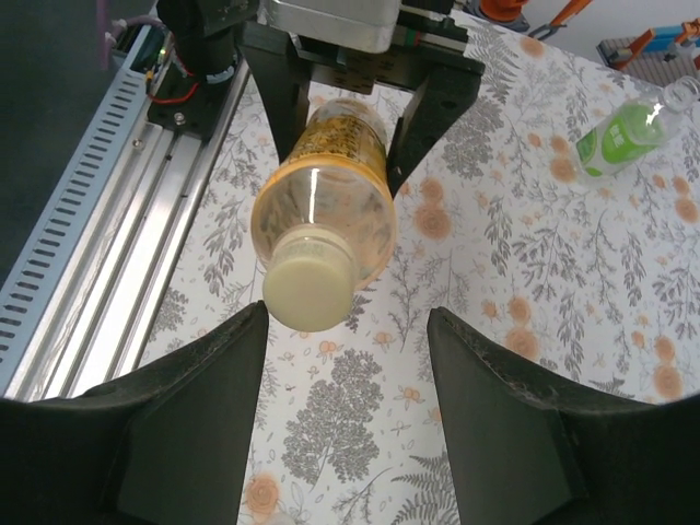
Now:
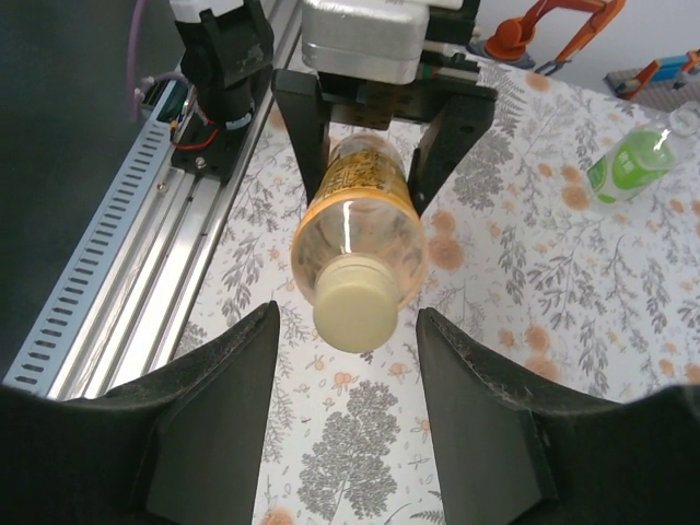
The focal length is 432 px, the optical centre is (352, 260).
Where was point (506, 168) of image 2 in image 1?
[496, 137]
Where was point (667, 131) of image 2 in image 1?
[660, 106]
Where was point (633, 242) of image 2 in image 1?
[615, 216]
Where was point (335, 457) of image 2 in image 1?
[319, 424]
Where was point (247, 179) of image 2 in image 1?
[230, 139]
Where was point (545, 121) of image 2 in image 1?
[537, 89]
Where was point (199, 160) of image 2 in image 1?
[178, 115]
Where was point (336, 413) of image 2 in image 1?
[320, 381]
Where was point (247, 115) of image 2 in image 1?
[230, 68]
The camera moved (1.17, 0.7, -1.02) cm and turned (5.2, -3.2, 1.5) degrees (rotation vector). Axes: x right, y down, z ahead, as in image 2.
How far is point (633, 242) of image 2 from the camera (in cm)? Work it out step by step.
Same point in image 1: (615, 216)
Lens distortion: small
With the camera's turn undone = (615, 216) rotated by (-5.2, 3.2, -1.5) degrees = (647, 247)
Shift in x = 647 - 633 = 14 px
Pixels from centre = 647 - 352 = 295 px
Depth = (focal length · move right - pixels from centre · move ahead) / shift = (432 · 1.17 - 295 · (-1.02)) / 14 = (505.44 - (-300.9)) / 14 = 806.34 / 14 = 57.6 cm
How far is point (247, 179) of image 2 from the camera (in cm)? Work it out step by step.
Same point in image 1: (230, 139)
Lens distortion: small
With the camera's turn undone = (230, 139) rotated by (-5.2, 3.2, -1.5) degrees = (255, 185)
Shift in x = 255 - 247 = 8 px, too small to triangulate
Depth by eye ≈ 51.1 cm
